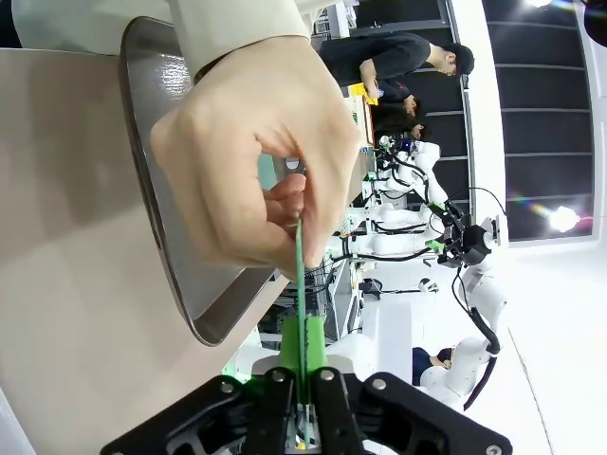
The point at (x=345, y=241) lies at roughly 2.005 m from the camera.
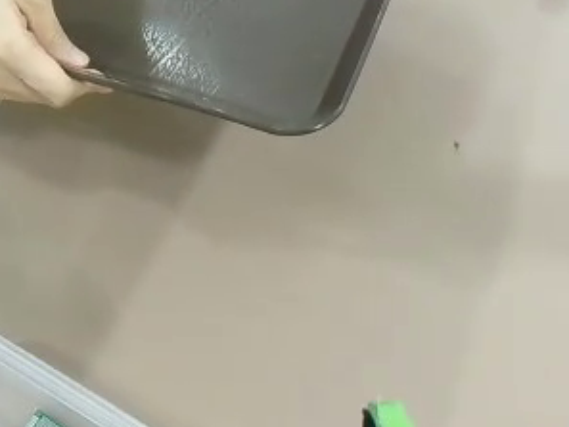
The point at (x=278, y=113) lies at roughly 0.412 m from the camera.
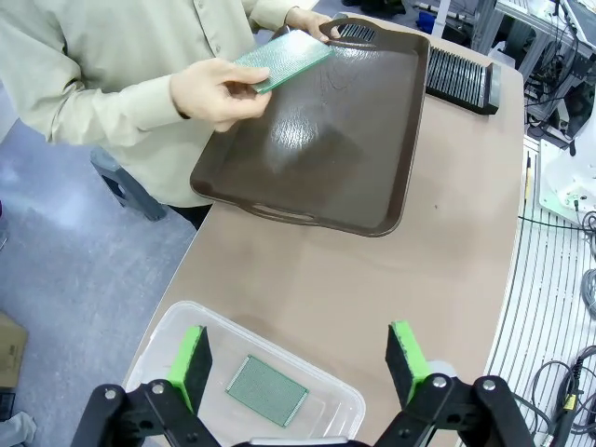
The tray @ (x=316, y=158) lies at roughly 0.477 m from the camera.
